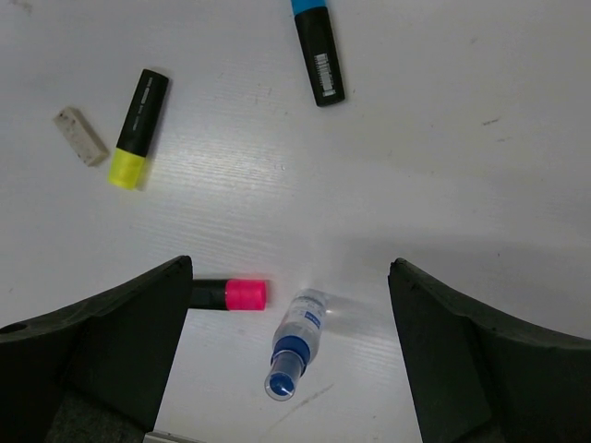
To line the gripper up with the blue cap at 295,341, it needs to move 0.001 m right.
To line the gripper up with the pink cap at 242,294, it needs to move 0.047 m left.
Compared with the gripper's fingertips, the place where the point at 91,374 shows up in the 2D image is lower.
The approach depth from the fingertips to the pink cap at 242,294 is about 0.068 m.
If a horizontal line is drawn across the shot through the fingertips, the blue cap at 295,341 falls below it.
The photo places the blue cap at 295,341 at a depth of 0.225 m.
